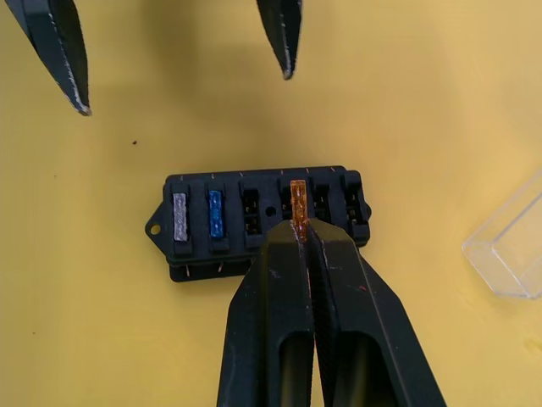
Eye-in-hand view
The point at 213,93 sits 18.3 cm from the camera.
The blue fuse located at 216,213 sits 14.1 cm from the camera.
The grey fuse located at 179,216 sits 13.8 cm from the camera.
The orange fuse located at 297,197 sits 10.9 cm from the camera.
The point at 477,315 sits 18.3 cm from the camera.
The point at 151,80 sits 17.7 cm from the camera.
